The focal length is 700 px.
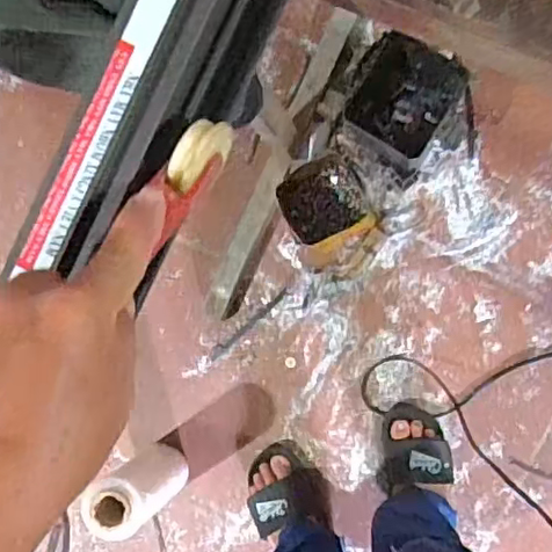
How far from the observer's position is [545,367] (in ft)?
3.823

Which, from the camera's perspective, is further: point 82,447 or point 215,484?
point 215,484

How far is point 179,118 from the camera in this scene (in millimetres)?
382

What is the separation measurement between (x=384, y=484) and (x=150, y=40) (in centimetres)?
99.9

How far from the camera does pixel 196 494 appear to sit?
4.122 ft

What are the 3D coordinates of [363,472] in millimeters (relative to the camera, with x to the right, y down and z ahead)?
(154, 347, 1210)

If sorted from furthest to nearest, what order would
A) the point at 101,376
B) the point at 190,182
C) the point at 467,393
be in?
the point at 467,393
the point at 190,182
the point at 101,376

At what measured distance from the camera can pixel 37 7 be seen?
0.456 meters

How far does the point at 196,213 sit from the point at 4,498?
1.032 m

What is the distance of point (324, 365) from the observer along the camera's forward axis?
48.36 inches

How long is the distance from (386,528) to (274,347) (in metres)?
0.376

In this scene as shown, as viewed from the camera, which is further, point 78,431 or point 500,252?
point 500,252

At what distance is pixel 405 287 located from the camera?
121.1 cm

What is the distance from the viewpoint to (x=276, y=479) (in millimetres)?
1204

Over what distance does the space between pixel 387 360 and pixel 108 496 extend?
508mm

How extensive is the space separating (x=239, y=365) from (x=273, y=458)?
17.4cm

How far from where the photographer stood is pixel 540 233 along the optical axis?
117.4cm

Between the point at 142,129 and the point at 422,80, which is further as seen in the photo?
the point at 422,80

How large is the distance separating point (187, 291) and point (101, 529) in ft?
1.413

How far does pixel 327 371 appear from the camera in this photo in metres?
1.227

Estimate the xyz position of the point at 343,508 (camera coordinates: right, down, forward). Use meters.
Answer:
(0.120, 0.413, 1.215)

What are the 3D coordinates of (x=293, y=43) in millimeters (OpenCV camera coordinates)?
(33, -399, 1257)

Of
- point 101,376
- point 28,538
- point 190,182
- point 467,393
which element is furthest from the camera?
point 467,393
